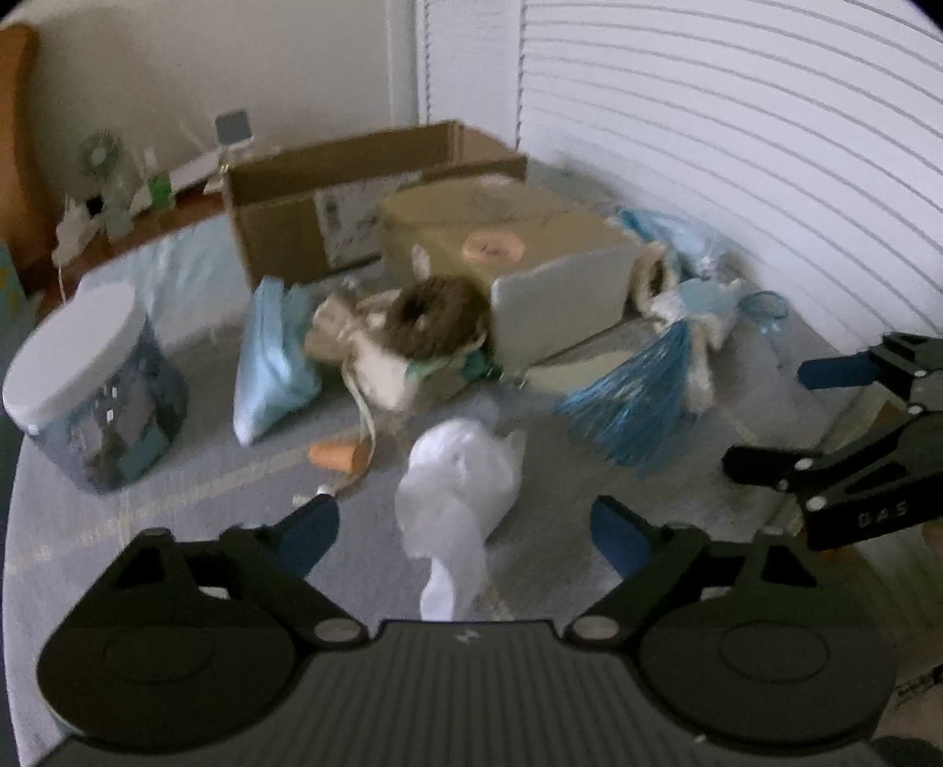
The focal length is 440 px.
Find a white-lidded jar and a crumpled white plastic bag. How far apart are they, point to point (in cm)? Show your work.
White-lidded jar: at (95, 390), depth ~ 14.3 cm
Crumpled white plastic bag: at (457, 493), depth ~ 14.5 cm
Offset in the image plane ~ 16.6 cm
Depth offset = 14.5 - 14.3 = 0.2 cm
Total distance = sqrt(offset in the image plane**2 + depth offset**2) = sqrt(16.6**2 + 0.2**2) = 16.6 cm
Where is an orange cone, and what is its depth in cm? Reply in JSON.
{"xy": [339, 455], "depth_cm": 17.9}
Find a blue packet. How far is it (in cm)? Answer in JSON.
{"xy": [271, 360], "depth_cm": 18.4}
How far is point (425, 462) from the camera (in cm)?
16.0
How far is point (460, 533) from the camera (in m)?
0.130
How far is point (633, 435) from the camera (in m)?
0.183
